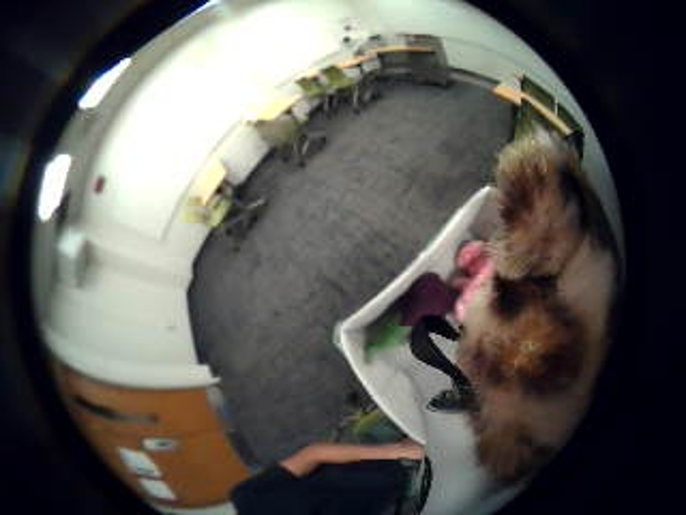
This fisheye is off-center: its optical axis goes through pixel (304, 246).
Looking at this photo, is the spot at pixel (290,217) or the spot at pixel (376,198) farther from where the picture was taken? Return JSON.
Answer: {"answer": "spot at pixel (290,217)"}
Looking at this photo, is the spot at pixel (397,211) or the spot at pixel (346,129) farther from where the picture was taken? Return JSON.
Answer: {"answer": "spot at pixel (346,129)"}
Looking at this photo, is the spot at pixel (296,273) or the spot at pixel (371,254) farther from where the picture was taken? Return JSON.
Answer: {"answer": "spot at pixel (296,273)"}
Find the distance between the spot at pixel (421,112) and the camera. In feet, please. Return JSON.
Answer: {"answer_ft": 4.2}
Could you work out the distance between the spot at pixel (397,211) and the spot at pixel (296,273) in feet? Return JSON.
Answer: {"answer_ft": 3.4}
